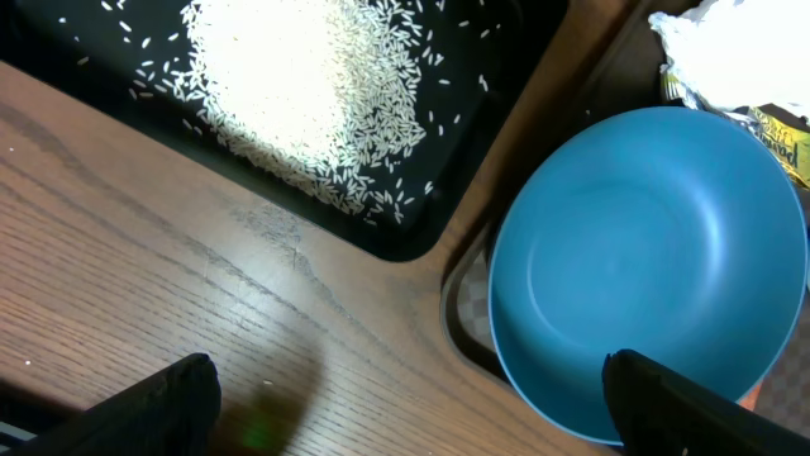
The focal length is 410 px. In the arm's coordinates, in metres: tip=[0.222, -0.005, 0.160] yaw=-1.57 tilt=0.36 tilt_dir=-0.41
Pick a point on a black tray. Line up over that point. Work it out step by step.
Black tray: pixel (41, 48)
Spot straight below the gripper: (368, 254)
Gap right in the image ≈ -0.177 m
Gap up in the image ≈ 0.112 m
Image right, in the arm's axes = (cos(yaw), sin(yaw)) = (cos(-1.57), sin(-1.57)) = (0.001, -1.000)
Image up, in the arm's axes = (-sin(yaw), cos(yaw)) = (1.000, 0.001)
Move = gap right · image right + gap up · image up = -0.177 · (0.001, -1.000) + 0.112 · (1.000, 0.001) = (0.112, 0.177) m
Target = tip + move = (0.222, -0.005) + (0.112, 0.177) = (0.334, 0.172) m
Distance to move = √(0.112² + 0.177²) = 0.209 m
Lined up before the move (within 0.02 m)? 0.209 ≥ 0.02, so no
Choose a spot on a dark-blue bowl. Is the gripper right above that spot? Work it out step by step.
Dark-blue bowl: pixel (651, 255)
Spot straight below the gripper: (368, 254)
Gap right in the image ≈ 0.197 m
Gap up in the image ≈ -0.006 m
Image right, in the arm's axes = (cos(yaw), sin(yaw)) = (cos(-1.57), sin(-1.57)) = (0.001, -1.000)
Image up, in the arm's axes = (-sin(yaw), cos(yaw)) = (1.000, 0.001)
Move = gap right · image right + gap up · image up = 0.197 · (0.001, -1.000) + (-0.006) · (1.000, 0.001) = (-0.006, -0.197) m
Target = tip + move = (0.222, -0.005) + (-0.006, -0.197) = (0.216, -0.202) m
Distance to move = √((-0.006)² + (-0.197)²) = 0.197 m
Lined up (within 0.02 m)? 0.197 ≥ 0.02, so no
